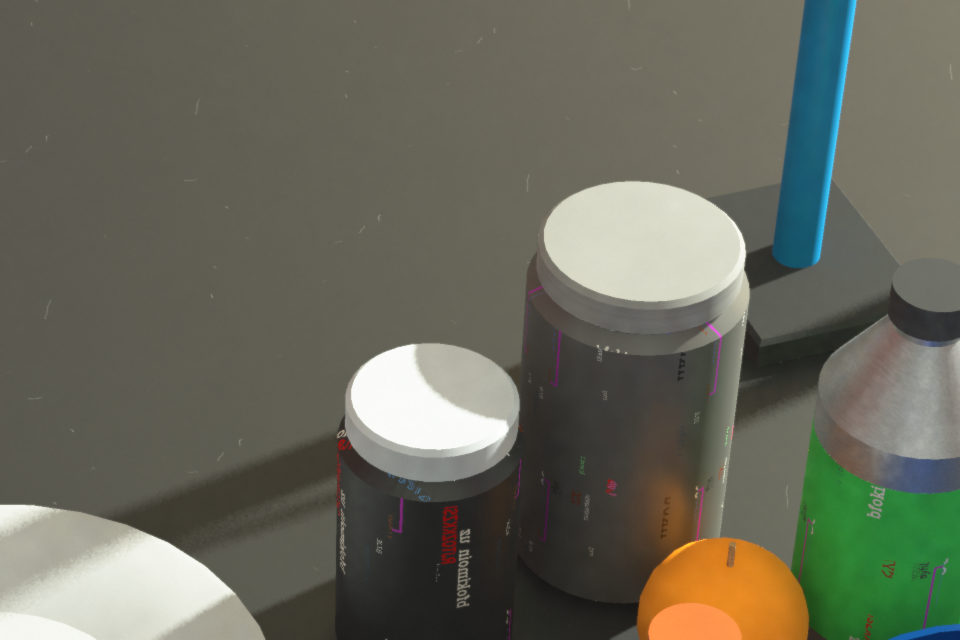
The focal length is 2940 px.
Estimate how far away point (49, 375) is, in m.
1.202
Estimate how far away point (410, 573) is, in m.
1.028
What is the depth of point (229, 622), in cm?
107.6
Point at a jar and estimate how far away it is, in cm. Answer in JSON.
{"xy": [428, 498], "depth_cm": 100.7}
